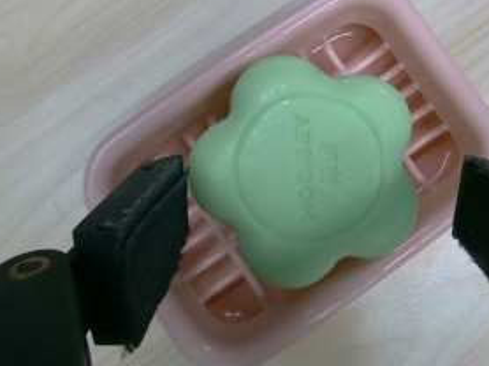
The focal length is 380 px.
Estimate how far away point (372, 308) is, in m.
0.148
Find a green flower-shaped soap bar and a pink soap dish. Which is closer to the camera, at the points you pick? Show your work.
Green flower-shaped soap bar: pixel (299, 176), depth ≈ 9.9 cm
Pink soap dish: pixel (233, 317), depth ≈ 13.2 cm
Depths: 9.9 < 13.2
Answer: green flower-shaped soap bar
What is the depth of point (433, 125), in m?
0.140
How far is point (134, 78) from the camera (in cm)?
15.2
